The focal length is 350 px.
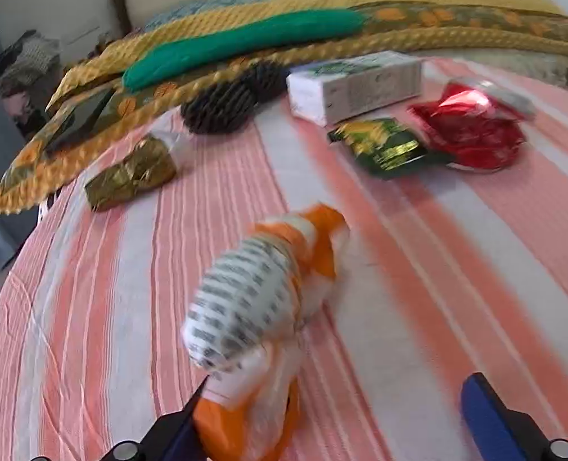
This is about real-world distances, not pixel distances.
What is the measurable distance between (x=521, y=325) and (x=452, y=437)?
5.9 centimetres

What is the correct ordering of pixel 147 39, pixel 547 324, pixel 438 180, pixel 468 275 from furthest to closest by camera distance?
1. pixel 147 39
2. pixel 438 180
3. pixel 468 275
4. pixel 547 324

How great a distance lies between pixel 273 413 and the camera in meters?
0.09

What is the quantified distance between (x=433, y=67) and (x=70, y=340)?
44.5cm

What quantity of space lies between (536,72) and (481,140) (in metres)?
0.59

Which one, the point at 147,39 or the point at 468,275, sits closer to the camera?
the point at 468,275

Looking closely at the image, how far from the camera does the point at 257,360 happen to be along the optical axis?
0.302 ft

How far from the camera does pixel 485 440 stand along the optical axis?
0.07 metres

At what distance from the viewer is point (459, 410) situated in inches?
3.88

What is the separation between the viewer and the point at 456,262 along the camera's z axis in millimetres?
148

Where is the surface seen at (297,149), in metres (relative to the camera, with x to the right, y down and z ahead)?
(0.009, -0.061, 0.252)

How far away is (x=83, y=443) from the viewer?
118 mm

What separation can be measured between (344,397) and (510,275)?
0.10 meters

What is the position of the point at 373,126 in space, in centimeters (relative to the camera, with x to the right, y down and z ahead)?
(5.6, -7.0, 21.7)

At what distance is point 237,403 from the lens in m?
0.09

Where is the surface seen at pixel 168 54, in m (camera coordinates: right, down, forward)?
(-0.158, -0.235, 0.397)

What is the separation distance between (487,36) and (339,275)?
0.62 meters

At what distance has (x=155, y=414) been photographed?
0.405 feet

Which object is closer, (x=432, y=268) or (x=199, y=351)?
(x=199, y=351)

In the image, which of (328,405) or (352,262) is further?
(352,262)

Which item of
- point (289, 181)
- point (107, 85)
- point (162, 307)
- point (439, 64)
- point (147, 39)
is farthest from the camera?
point (147, 39)

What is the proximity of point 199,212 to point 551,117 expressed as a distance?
327mm

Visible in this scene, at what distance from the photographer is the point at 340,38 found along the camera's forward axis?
45.5 cm
